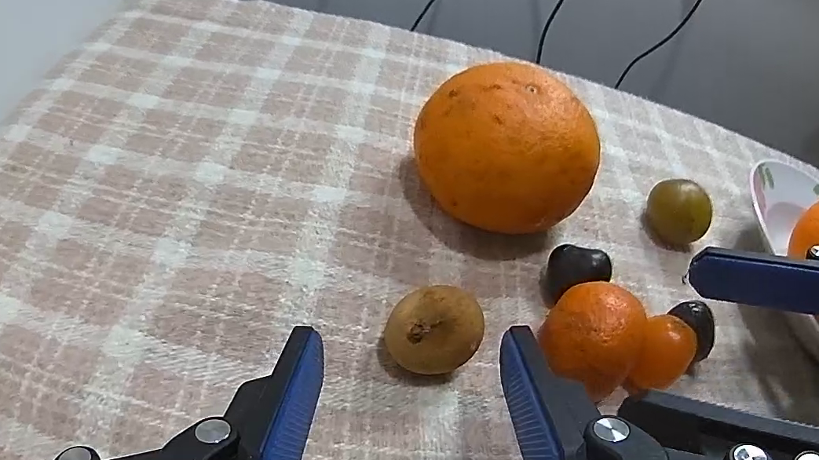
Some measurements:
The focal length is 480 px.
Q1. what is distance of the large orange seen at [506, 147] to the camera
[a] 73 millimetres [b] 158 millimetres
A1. b

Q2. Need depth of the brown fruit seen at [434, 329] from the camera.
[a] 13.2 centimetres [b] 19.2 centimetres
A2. a

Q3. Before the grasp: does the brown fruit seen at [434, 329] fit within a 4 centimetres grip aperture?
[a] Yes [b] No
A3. a

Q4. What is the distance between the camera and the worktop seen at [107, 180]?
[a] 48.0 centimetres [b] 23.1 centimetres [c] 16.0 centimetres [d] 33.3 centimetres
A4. c

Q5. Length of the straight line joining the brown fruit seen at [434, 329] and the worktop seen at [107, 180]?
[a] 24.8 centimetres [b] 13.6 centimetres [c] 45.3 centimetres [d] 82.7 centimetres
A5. b

